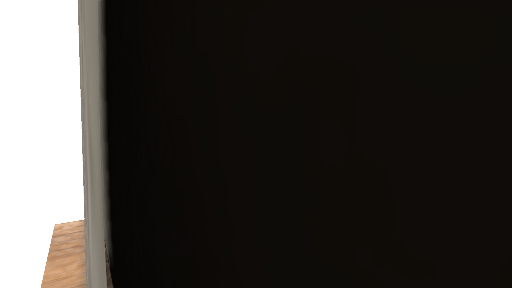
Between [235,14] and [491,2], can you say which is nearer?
[491,2]

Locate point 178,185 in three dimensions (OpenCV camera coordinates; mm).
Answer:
(-90, 48, 293)

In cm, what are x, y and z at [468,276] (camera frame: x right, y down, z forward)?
(6.1, 3.8, 7.3)

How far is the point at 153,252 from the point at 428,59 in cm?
44.4

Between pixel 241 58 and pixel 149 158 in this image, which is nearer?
pixel 241 58

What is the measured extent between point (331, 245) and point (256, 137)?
0.08m

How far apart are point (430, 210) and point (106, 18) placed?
3.945 ft

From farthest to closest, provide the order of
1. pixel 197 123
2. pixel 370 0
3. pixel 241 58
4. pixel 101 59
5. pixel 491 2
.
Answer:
pixel 101 59
pixel 197 123
pixel 241 58
pixel 370 0
pixel 491 2

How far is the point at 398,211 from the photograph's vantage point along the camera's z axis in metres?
0.09

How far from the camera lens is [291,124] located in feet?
0.44

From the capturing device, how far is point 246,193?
0.17 meters

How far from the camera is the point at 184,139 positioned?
27.2 centimetres

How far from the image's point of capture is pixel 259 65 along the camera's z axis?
155mm

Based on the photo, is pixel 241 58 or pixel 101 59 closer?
pixel 241 58

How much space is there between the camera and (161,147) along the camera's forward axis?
351 mm

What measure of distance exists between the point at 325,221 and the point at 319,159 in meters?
0.03

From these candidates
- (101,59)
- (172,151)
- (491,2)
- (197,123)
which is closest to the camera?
(491,2)

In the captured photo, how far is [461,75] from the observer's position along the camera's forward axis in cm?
7.3

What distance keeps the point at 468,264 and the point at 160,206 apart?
35.7 centimetres

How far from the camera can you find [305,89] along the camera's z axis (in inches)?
4.89

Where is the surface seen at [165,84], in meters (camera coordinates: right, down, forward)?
(-0.117, -0.077, 0.327)

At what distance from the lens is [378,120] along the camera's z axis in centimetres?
9.4

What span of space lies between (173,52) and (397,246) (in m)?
0.29
